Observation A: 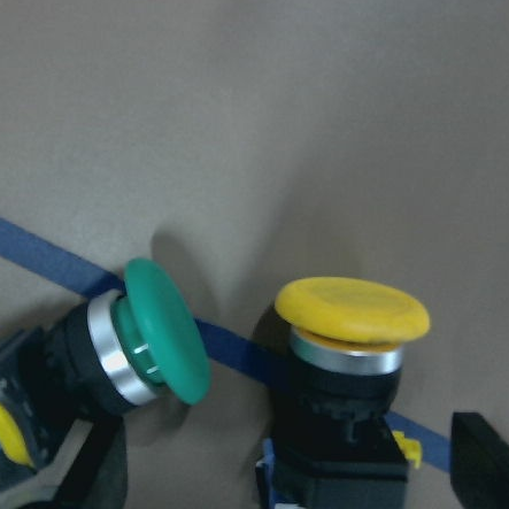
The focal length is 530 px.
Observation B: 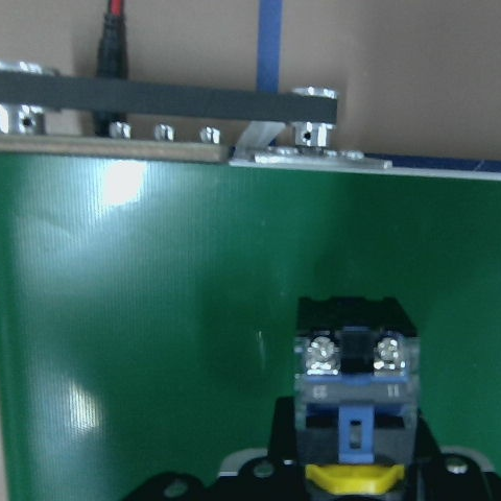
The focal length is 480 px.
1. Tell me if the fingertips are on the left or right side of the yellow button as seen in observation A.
left
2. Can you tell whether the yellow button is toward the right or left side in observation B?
right
